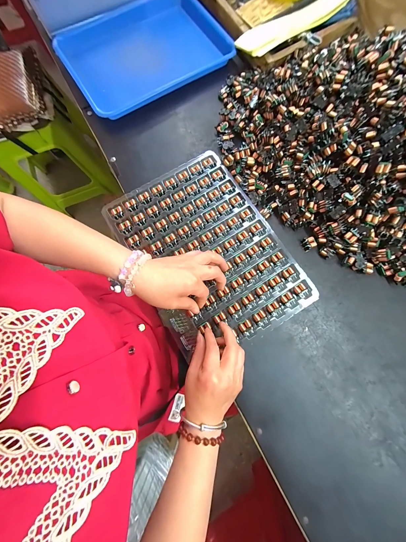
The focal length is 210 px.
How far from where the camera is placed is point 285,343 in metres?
0.341

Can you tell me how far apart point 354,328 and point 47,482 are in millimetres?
413

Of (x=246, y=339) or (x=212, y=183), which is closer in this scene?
(x=246, y=339)

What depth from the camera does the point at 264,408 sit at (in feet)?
1.063

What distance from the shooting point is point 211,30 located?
0.475 meters

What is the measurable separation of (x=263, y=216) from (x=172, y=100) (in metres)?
0.339

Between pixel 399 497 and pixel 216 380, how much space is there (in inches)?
12.79

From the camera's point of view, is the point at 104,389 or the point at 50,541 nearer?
the point at 50,541

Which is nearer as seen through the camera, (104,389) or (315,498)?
(104,389)

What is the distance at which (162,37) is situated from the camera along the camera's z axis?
49.2 centimetres

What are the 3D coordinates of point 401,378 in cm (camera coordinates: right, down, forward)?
(31.6, 17.0, 32.9)

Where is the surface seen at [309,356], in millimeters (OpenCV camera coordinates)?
(174, 138, 338)

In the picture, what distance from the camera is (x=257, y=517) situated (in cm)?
73.3

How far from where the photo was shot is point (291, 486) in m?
0.310

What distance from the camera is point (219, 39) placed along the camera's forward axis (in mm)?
468

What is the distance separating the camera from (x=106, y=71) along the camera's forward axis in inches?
19.71

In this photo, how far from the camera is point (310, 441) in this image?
0.320m

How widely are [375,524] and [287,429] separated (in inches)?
6.57

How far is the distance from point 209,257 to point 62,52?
591mm

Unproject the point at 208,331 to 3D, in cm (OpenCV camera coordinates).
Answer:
(0.9, 9.1, 32.3)

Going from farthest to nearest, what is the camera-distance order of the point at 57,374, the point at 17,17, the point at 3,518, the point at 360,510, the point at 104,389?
the point at 17,17
the point at 360,510
the point at 104,389
the point at 57,374
the point at 3,518

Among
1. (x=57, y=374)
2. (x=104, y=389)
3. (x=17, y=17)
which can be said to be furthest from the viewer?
(x=17, y=17)

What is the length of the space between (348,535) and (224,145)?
2.122 feet
